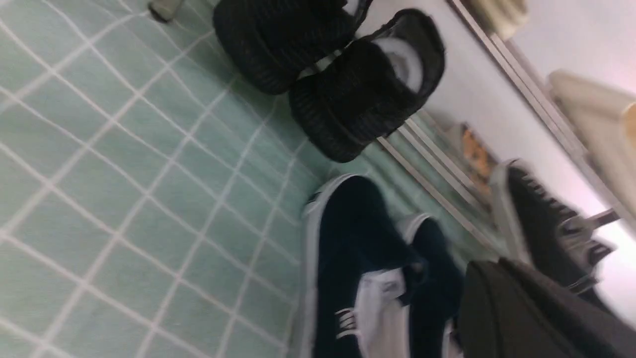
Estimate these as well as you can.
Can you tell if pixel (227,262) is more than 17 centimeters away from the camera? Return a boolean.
true
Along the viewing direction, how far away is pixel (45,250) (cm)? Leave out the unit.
25.7
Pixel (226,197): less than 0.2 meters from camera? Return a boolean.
false
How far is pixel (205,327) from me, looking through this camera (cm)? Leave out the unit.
29.7
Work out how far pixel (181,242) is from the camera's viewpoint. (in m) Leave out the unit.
0.314
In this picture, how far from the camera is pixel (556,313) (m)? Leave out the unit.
0.091
